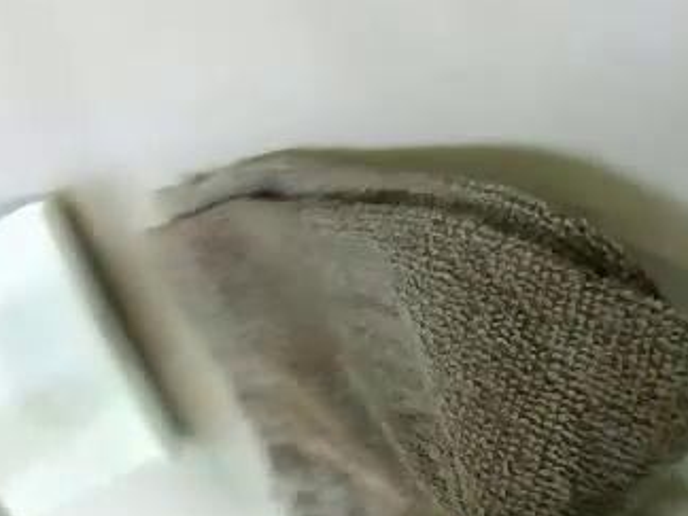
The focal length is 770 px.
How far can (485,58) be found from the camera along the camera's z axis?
13.9 cm

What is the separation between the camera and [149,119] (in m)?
0.206

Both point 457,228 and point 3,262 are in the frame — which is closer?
point 457,228

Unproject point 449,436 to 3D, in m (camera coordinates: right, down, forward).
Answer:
(0.019, 0.031, 0.133)

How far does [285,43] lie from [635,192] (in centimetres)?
8.0

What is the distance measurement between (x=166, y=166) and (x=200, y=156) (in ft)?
0.052

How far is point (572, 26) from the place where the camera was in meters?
0.125

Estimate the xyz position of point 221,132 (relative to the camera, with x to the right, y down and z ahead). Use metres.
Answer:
(-0.030, -0.032, 0.192)

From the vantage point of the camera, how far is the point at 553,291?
120 mm

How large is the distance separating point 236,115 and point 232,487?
5.93 inches

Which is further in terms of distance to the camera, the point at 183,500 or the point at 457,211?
the point at 183,500

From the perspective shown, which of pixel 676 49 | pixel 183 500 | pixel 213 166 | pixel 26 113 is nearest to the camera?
pixel 676 49

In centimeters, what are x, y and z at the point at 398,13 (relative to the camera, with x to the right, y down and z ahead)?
(1.0, -4.8, 14.5)

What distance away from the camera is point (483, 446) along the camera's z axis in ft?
0.408

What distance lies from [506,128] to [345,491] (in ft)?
0.329

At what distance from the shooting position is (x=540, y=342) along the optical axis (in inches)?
4.75

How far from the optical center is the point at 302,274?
174 millimetres

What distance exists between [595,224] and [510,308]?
0.029 metres

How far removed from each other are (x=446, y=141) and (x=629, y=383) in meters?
0.062

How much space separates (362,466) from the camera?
0.595ft

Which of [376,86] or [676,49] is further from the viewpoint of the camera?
[376,86]

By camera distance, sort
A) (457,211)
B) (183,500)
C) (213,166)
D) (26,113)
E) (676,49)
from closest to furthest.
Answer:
1. (676,49)
2. (457,211)
3. (213,166)
4. (26,113)
5. (183,500)

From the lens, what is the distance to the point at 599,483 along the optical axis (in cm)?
11.7
